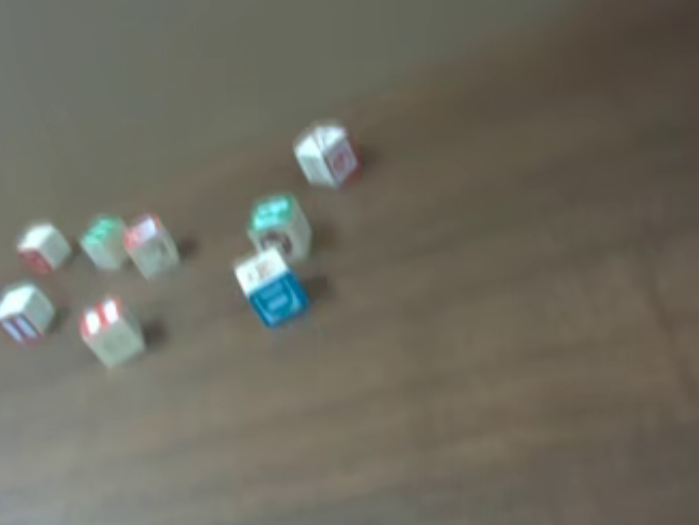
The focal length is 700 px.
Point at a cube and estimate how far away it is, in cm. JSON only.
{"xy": [112, 332], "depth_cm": 45.5}
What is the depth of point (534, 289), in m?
0.345
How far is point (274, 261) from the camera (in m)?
0.415
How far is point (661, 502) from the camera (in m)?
0.245
